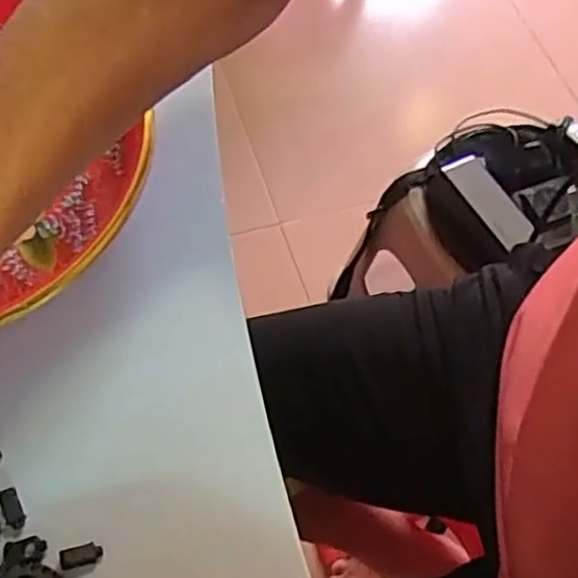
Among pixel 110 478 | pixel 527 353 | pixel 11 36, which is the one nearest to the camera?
pixel 11 36

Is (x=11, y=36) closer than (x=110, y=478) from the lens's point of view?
Yes

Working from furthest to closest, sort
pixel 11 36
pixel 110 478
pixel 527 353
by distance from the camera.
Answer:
pixel 527 353, pixel 110 478, pixel 11 36

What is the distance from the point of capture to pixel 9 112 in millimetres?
231

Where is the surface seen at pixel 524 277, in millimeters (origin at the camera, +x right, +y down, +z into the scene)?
(155, -7, 498)

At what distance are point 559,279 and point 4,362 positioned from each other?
0.318 m

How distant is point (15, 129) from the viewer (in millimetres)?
231

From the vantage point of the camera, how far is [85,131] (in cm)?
24.6

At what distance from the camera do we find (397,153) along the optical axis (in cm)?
125.6

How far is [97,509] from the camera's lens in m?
0.286

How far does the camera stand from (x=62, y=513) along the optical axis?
283 mm

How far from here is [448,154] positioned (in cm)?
90.0

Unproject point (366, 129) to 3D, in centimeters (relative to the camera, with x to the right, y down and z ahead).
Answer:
(12.4, -25.6, 121.7)

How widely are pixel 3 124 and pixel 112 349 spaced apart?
126mm

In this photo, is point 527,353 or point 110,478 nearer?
point 110,478

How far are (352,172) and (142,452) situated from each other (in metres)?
0.989

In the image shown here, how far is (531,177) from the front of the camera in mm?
877

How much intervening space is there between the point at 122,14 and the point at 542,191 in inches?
26.35

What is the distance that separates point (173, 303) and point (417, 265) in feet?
1.832

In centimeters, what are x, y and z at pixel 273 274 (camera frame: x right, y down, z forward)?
(-2.7, -2.2, 125.6)

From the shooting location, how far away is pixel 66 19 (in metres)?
0.241

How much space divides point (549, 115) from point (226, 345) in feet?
3.656
